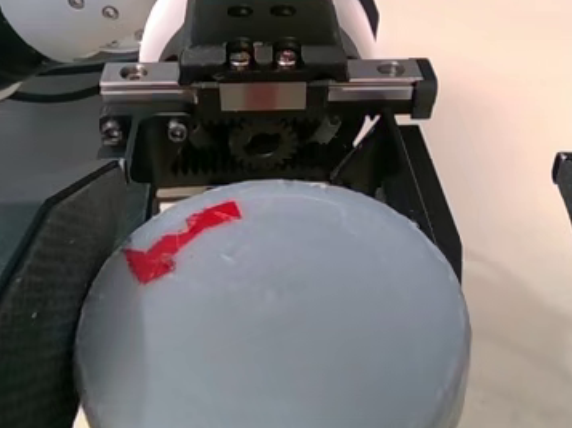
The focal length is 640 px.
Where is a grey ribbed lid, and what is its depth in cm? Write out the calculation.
Location: (269, 366)
Edge pixels: (76, 349), (468, 349)
Apparent size = 468 − 76 = 392 px
Actual size ≈ 4.5 cm
Depth = focal length × actual size / apparent size = 640 × 4.5 / 392 = 7.3 cm
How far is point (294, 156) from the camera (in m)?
0.150
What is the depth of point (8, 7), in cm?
21.7
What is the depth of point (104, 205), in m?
0.088
